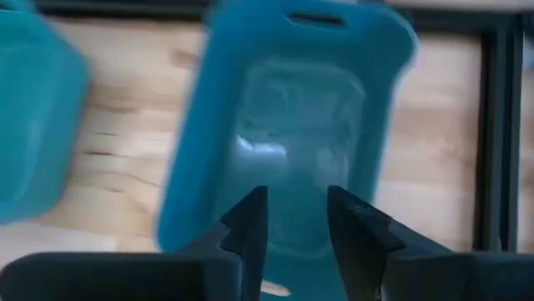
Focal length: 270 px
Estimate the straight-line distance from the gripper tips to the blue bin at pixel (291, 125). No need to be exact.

15 centimeters.

